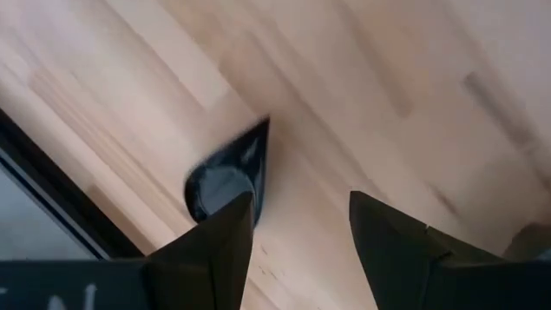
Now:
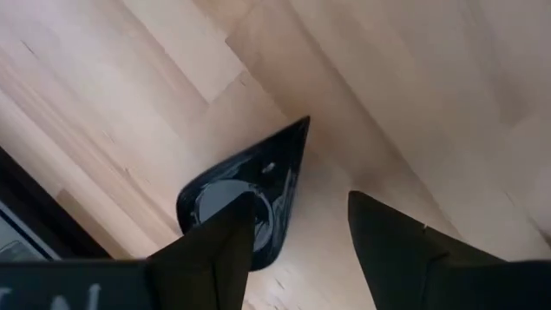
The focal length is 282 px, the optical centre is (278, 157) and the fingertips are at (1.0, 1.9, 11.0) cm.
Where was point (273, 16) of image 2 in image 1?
[248, 52]
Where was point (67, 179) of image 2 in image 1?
[98, 177]
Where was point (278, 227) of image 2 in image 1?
[258, 199]
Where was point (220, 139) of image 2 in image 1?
[214, 136]
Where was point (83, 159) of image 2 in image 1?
[112, 159]
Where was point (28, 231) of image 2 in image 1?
[74, 225]
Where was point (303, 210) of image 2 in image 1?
[272, 183]
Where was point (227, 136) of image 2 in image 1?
[218, 134]
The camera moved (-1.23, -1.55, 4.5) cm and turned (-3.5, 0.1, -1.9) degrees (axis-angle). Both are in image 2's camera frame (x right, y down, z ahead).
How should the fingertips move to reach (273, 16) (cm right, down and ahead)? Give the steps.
In image 1: (248, 52)
Lens distortion: small
With the camera's turn undone = (248, 52) rotated by (3.5, -0.1, 1.9) degrees = (251, 31)
Disparity in x = 251 − 273 = -22 px
Pixels from centre = 251 − 278 = -27 px
Depth = (focal length × move right − pixels from centre × move ahead) ÷ disparity = (282 × (-1.23) − (-27) × 4.5) ÷ (-22) = (-346.86 − (-121.5)) ÷ (-22) = -225.36 ÷ (-22) = 10.2 cm
Right of the camera = (x − centre x) × depth ÷ focal length = (273 − 278) × 10.2 ÷ 282 = -0.2 cm
Down from the camera = (y − centre y) × depth ÷ focal length = (16 − 157) × 10.2 ÷ 282 = -5.1 cm
Offset = (right, down, depth) − fingertips = (-0.2, -5.1, 10.2) − (1.0, 1.9, 11.0) = (-1.2, -7.0, -0.8) cm
If I closed now, would that point be between the fingertips? no
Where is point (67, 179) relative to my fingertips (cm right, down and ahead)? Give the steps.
In image 1: (98, 177)
Lens distortion: small
With the camera's turn undone = (98, 177) rotated by (3.5, -0.1, 1.9) degrees = (97, 154)
Disparity in x = 97 − 67 = 30 px
Pixels from centre = 97 − 278 = -181 px
Depth = (focal length × move right − pixels from centre × move ahead) ÷ disparity = (282 × (-1.23) − (-181) × 4.5) ÷ 30 = (-346.86 − (-814.5)) ÷ 30 = 467.64 ÷ 30 = 15.6 cm
Right of the camera = (x − centre x) × depth ÷ focal length = (67 − 278) × 15.6 ÷ 282 = -11.7 cm
Down from the camera = (y − centre y) × depth ÷ focal length = (179 − 157) × 15.6 ÷ 282 = 1.2 cm
Offset = (right, down, depth) − fingertips = (-11.7, 1.2, 15.6) − (1.0, 1.9, 11.0) = (-12.7, -0.7, 4.6) cm
If I closed now, would that point be between the fingertips? no
